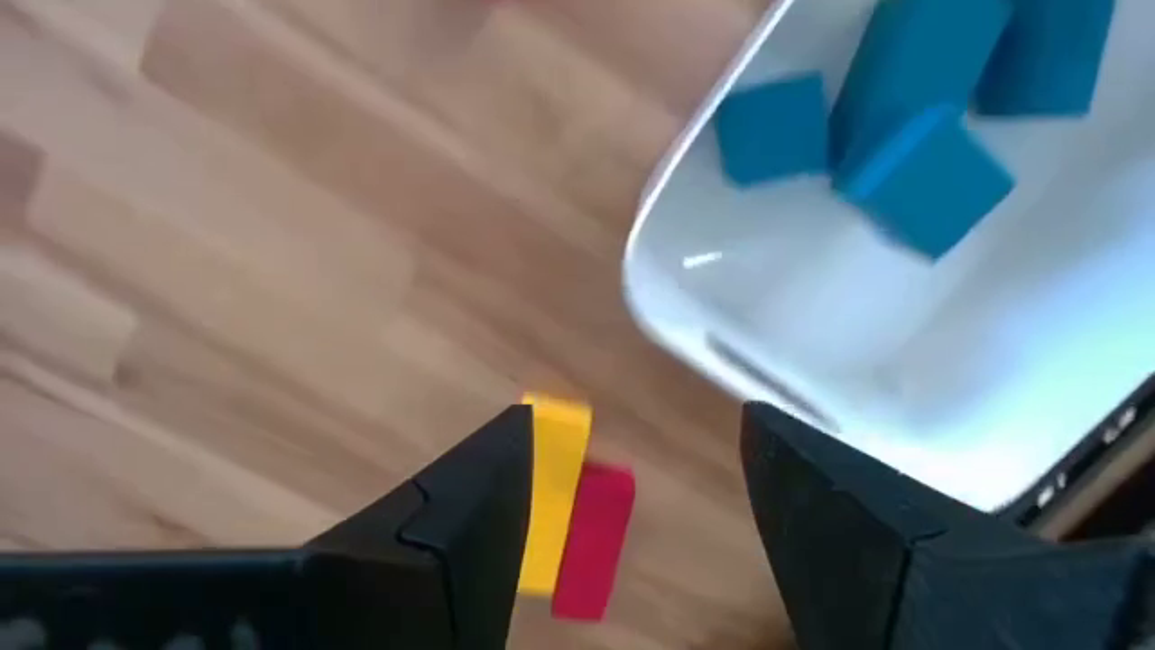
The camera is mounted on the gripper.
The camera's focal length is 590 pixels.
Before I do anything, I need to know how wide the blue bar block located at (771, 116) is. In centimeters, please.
3.4 cm.
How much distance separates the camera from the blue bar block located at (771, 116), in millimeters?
187 mm.
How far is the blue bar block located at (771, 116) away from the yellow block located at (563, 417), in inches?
5.4 in.
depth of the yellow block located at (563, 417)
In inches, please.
9.5 in.
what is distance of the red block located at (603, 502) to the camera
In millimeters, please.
253 mm.
